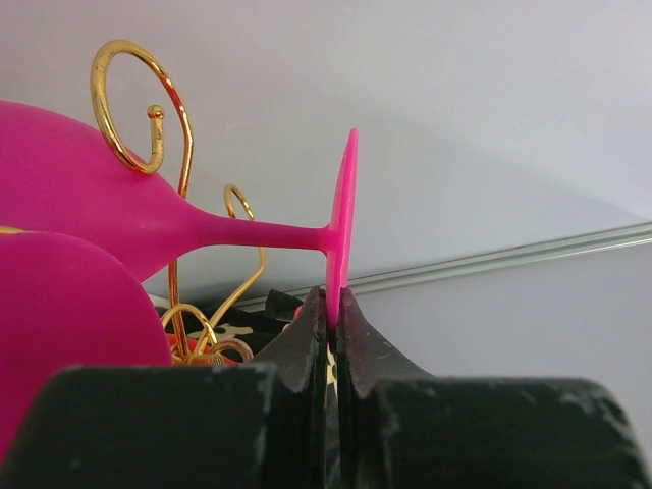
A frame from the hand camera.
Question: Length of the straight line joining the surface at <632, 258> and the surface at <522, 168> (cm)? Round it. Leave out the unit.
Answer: 45

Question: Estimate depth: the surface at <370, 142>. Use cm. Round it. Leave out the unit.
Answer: 36

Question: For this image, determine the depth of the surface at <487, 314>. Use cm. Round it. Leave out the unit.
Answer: 75

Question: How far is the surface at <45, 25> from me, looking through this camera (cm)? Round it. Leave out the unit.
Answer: 21

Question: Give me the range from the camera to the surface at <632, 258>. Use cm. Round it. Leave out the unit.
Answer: 73

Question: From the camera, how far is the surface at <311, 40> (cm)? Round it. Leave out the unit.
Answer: 24

